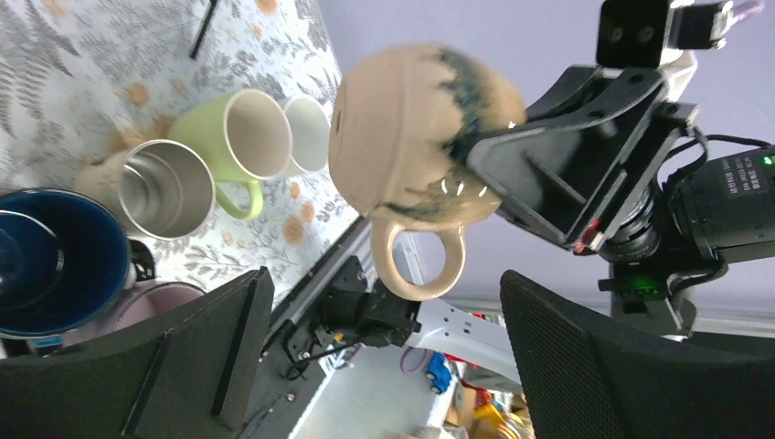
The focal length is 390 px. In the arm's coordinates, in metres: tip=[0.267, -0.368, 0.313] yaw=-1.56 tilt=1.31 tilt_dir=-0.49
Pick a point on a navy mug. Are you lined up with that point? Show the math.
Navy mug: pixel (71, 260)
Going straight down, the gripper lands at: (39, 274)
Error right in the image ≈ 0.015 m
Error up in the image ≈ 0.011 m
Image right, in the arm's axes = (cos(yaw), sin(yaw)) = (cos(-1.56), sin(-1.56)) = (0.011, -1.000)
Image up, in the arm's axes = (-sin(yaw), cos(yaw)) = (1.000, 0.011)
Move = error right * image right + error up * image up = 0.015 * (0.011, -1.000) + 0.011 * (1.000, 0.011) = (0.011, -0.015) m
Goal = tip + move = (0.267, -0.368) + (0.011, -0.015) = (0.278, -0.383) m
Distance to move = sqrt(0.011^2 + (-0.015)^2) = 0.019 m
Lined up (within 0.02 m)? 0.019 < 0.02, so yes
